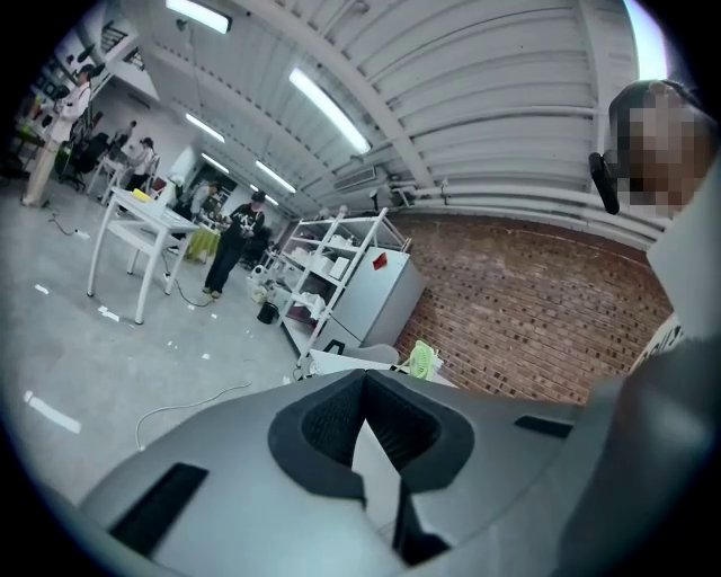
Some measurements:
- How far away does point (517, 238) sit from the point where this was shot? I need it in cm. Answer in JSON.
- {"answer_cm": 140.8}
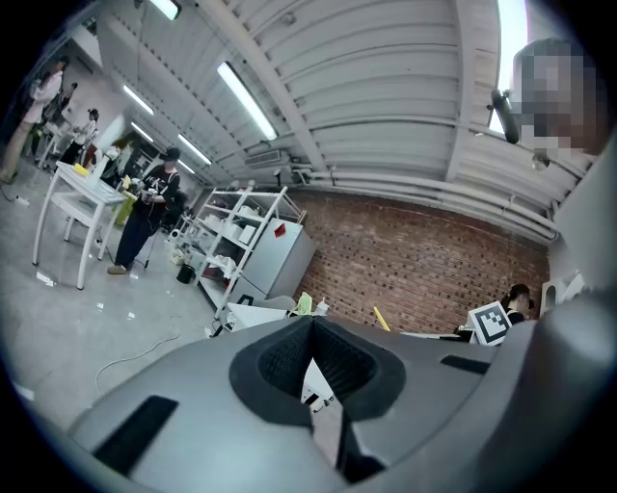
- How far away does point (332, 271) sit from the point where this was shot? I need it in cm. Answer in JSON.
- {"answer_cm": 193.9}
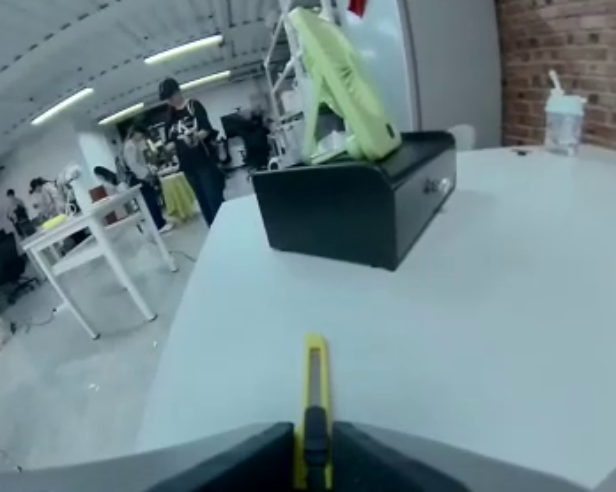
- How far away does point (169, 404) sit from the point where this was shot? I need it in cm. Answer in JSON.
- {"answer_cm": 13.4}
